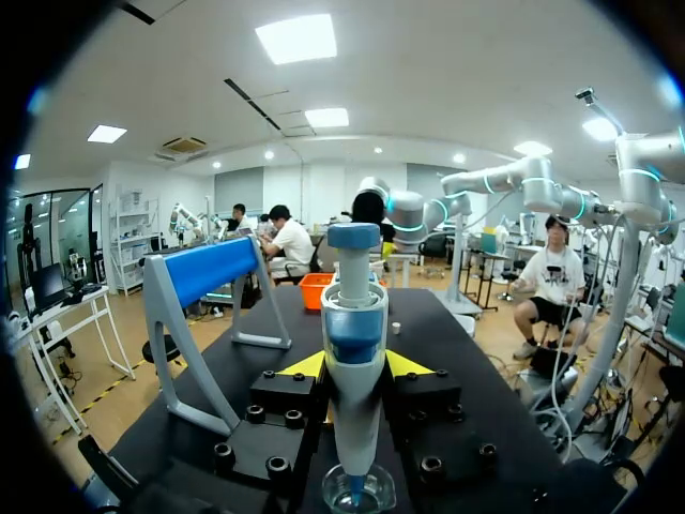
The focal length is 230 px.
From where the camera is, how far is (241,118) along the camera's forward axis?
2.477 meters

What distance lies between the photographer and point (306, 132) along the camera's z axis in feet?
11.363

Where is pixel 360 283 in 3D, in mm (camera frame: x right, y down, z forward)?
(3, 6, 88)

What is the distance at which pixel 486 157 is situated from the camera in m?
3.897

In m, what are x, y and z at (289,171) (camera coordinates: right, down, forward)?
(-1.656, -2.486, 5.341)

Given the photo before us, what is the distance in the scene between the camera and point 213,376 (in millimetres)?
371

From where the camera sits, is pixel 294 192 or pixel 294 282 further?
pixel 294 192

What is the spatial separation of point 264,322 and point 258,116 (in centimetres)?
322.1

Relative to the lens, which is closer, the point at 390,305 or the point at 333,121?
the point at 390,305

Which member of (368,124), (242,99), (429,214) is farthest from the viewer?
(368,124)

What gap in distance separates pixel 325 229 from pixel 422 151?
104.02 inches

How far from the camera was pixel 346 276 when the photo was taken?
0.087 meters

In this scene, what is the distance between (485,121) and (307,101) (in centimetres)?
256.4

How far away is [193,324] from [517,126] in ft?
16.677

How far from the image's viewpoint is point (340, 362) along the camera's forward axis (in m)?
0.090

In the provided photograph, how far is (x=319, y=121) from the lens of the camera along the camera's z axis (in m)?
2.919

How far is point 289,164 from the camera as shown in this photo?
5.281 m

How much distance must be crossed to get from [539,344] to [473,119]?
3.069 m

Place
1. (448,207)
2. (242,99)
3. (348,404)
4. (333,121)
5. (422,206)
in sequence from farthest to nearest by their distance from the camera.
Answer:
(333,121) > (242,99) > (448,207) > (422,206) > (348,404)

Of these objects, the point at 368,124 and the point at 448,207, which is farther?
the point at 368,124

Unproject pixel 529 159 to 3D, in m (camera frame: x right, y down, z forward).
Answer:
(0.569, -0.354, 0.508)

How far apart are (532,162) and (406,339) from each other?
26.92 inches

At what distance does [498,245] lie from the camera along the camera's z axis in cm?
372.2
